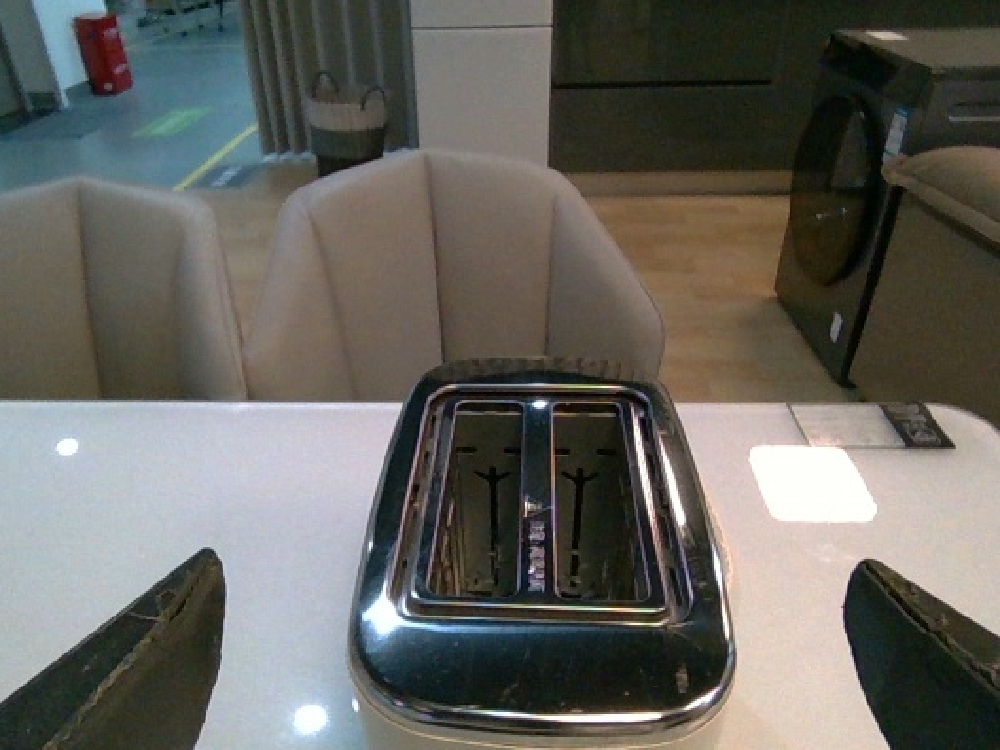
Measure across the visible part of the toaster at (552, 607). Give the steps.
True size ≈ 14.9 cm
Endpoints: (353, 607), (726, 607)
Size in the image = 726 - 353 = 373 px
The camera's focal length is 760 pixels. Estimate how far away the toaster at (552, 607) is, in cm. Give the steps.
Distance = focal length * true size / size in the image = 760 * 14.9 / 373 = 30.4 cm
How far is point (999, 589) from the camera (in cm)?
55.6
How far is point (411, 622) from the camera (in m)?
0.293
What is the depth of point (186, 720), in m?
0.088
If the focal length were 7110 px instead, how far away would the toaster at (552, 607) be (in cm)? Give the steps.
Distance = focal length * true size / size in the image = 7110 * 14.9 / 373 = 284.0 cm
